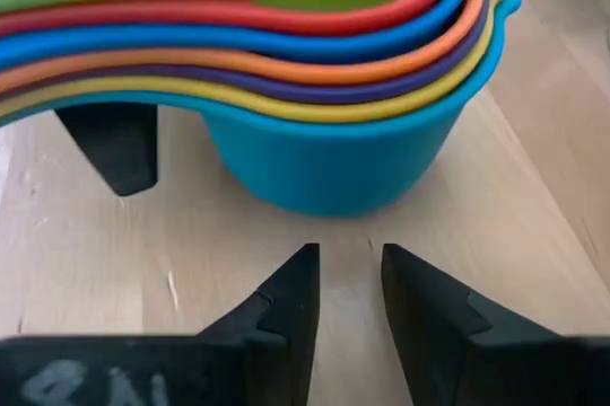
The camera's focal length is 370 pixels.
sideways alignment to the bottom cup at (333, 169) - left by 0.7 centimetres
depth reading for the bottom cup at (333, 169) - 8.8 centimetres
